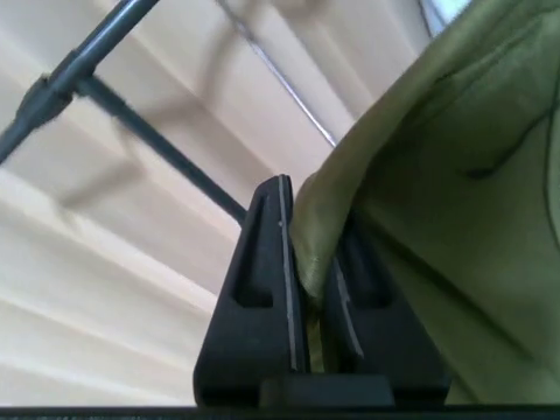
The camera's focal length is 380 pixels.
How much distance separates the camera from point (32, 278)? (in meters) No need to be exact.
0.74 meters
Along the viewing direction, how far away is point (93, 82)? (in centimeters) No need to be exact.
39 centimeters
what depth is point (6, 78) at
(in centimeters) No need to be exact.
52 centimeters
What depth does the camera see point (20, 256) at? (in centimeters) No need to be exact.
70 centimeters
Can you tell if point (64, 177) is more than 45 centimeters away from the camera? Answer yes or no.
yes
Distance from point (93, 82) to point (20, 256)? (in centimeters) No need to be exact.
49 centimeters
